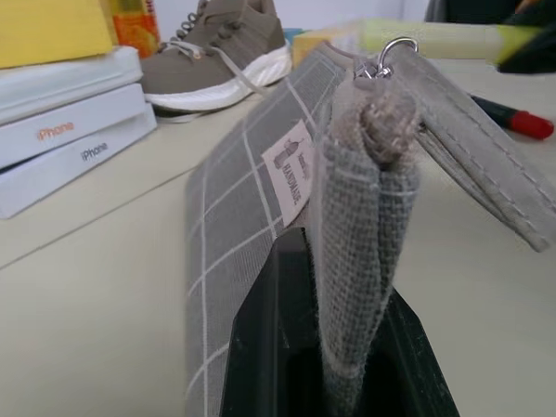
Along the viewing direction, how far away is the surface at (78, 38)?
The camera sees the surface at (78, 38) at a depth of 274 millimetres.
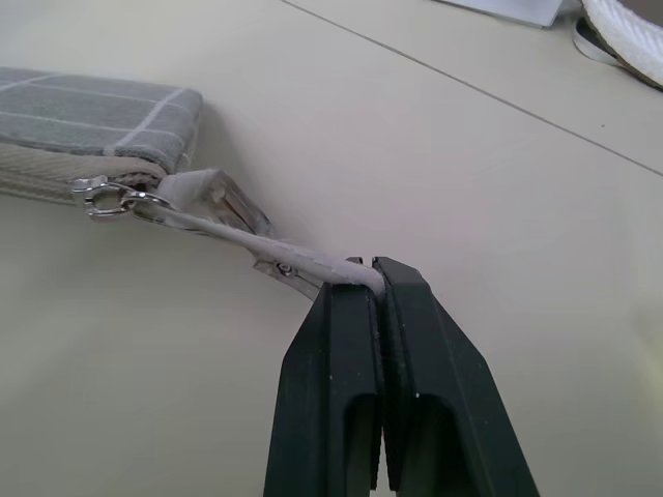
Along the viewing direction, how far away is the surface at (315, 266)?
The camera sees the surface at (315, 266) at a depth of 79 millimetres.
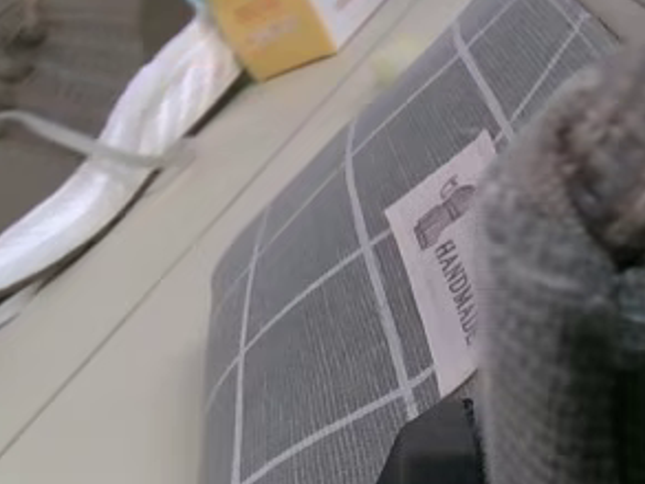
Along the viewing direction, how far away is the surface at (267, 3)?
The camera sees the surface at (267, 3) at a depth of 471 millimetres.
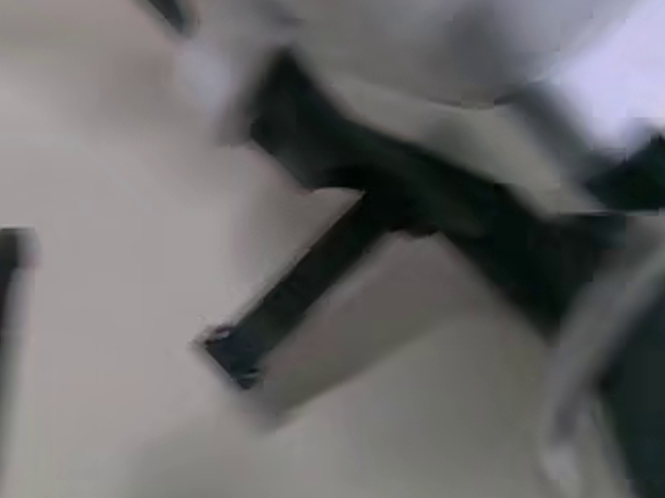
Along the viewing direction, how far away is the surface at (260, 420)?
The camera sees the surface at (260, 420) at a depth of 138 millimetres.
